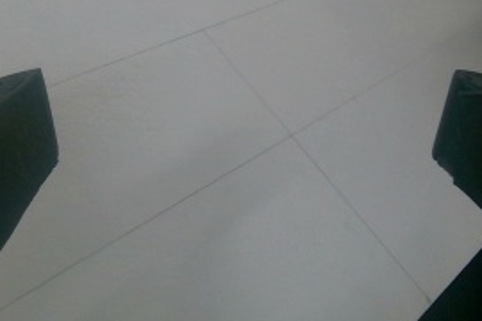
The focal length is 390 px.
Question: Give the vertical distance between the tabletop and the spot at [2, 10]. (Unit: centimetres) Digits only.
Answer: 0.0

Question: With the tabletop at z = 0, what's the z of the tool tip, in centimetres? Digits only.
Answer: 9.8

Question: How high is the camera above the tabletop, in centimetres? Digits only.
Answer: 18.4

